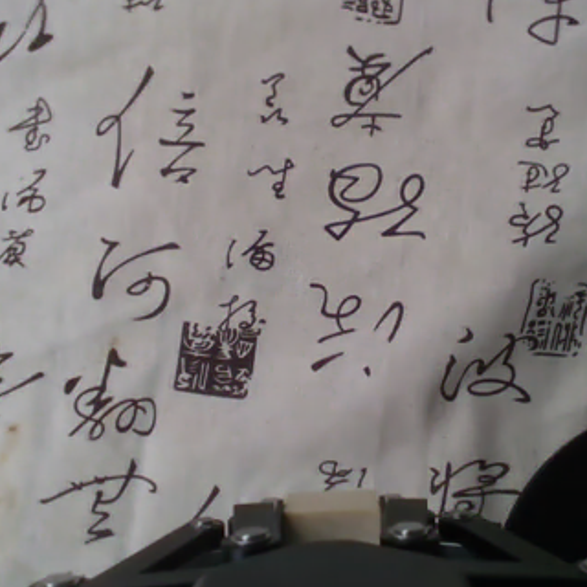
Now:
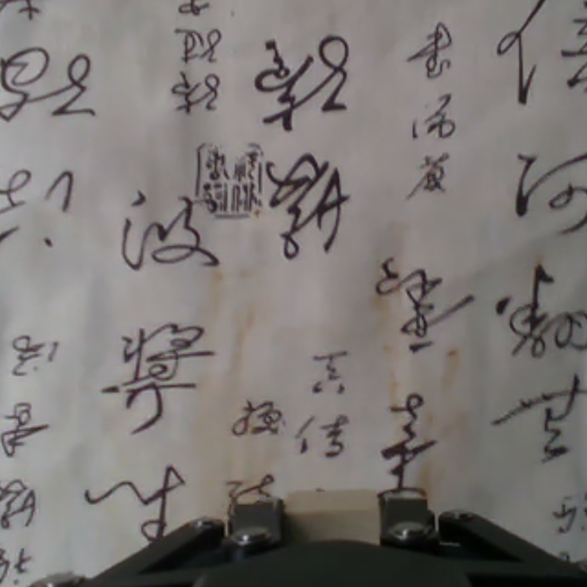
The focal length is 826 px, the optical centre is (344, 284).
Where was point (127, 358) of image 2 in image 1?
out of view
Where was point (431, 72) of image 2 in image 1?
[30, 145]
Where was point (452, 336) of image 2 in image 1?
[16, 411]
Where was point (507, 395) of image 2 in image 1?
[59, 474]
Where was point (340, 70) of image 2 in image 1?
out of view
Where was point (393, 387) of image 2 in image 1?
out of view
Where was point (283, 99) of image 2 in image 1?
out of view
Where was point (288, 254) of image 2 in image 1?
out of view
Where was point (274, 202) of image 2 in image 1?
out of view
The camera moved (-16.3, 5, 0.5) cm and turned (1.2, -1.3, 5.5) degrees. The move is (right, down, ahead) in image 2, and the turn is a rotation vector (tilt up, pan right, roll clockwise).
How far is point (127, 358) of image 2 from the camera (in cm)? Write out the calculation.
Same point in image 1: out of view, so can't triangulate
Depth by eye ≈ 33.6 cm
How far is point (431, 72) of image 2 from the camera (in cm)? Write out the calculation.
Same point in image 1: (30, 145)
Lens distortion: small
With the camera's turn undone = (30, 145) rotated by (-1.2, 1.3, -5.5) degrees = (41, 193)
Parallax in x = 41 - 431 = -390 px
Pixels from centre = 41 - 344 = -303 px
Depth = (focal length * move right - pixels from centre * move ahead) / parallax = (826 * (-16.3) - (-303) * 0.5) / (-390) = (-13463.8 - (-151.5)) / (-390) = -13312.3 / (-390) = 34.1 cm
